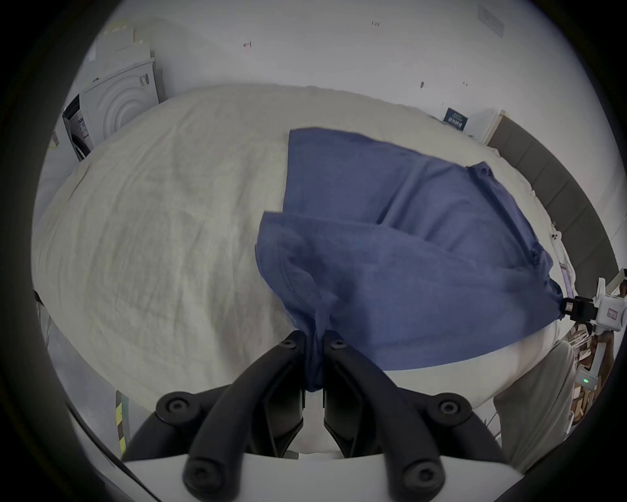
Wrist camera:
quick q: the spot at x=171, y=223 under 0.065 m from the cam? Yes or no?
No
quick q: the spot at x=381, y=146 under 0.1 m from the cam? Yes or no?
No
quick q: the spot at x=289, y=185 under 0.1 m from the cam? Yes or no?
No
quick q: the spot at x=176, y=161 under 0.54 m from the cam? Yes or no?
Yes
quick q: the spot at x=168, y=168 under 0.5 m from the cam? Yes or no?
Yes
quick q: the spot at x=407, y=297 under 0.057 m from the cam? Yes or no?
No
